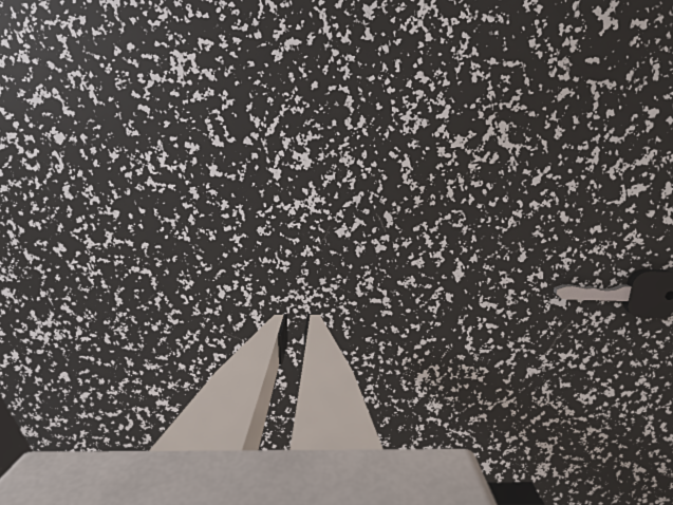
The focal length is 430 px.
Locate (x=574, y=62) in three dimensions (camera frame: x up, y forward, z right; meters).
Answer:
(0.071, 0.161, 0.088)

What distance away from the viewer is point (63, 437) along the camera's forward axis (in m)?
0.210

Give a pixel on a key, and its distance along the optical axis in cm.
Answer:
(633,295), 18.1 cm

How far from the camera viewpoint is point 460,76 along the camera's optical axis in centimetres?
16.3

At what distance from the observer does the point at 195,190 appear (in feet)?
0.580

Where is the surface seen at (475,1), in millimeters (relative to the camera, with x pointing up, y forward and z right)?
(91, 157, 50)

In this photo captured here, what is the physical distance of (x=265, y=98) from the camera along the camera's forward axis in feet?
0.547

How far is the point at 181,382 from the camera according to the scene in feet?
0.659

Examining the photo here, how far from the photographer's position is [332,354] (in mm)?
127

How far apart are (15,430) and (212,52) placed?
1246 mm

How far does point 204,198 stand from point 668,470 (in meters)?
0.251

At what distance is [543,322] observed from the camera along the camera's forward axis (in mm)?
189

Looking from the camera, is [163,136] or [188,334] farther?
[188,334]

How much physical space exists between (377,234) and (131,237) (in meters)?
0.104

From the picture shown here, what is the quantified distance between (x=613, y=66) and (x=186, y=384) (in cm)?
22.0

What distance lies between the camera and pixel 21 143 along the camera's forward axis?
0.173 m

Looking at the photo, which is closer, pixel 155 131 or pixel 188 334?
pixel 155 131
